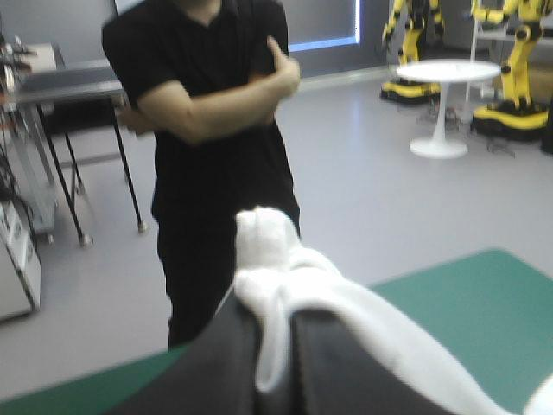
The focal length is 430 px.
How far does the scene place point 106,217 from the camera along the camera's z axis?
3090mm

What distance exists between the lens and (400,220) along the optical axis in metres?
2.770

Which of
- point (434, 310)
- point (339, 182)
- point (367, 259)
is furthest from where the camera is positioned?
point (339, 182)

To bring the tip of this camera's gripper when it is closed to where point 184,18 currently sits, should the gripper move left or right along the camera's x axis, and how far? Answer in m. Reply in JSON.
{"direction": "left", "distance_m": 0.193}

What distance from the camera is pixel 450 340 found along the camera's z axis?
81.1 cm

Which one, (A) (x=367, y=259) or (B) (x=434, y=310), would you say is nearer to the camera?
(B) (x=434, y=310)

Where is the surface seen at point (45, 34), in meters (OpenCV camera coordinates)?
(-2.172, -1.454, 4.123)

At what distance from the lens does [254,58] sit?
104.0 centimetres

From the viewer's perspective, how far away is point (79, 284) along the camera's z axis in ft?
7.817

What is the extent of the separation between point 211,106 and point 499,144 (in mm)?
3561

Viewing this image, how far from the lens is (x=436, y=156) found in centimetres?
365.0

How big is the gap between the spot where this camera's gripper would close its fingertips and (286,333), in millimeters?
32

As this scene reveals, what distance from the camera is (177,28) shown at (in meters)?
0.930

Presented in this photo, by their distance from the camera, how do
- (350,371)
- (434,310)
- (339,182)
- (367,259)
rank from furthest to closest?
(339,182) > (367,259) > (434,310) > (350,371)

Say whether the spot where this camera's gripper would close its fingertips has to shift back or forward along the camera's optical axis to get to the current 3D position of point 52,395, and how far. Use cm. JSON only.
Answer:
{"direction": "forward", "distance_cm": 65.2}

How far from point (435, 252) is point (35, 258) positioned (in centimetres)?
226.9

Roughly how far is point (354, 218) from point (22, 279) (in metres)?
1.924

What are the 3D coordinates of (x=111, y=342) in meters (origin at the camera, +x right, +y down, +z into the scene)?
(-0.741, 0.717, 1.974)

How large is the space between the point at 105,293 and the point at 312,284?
8.005 feet

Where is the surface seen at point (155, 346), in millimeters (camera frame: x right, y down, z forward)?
(-530, 721, 1937)

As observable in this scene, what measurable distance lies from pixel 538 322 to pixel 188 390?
0.967 metres

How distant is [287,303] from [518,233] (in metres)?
2.877

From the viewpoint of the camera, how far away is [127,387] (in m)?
0.778

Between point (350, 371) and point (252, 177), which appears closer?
point (350, 371)

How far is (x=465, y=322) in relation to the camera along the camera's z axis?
0.850m

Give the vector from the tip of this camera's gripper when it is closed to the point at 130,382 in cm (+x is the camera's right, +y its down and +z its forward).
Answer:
(-26.2, 32.7, 66.7)
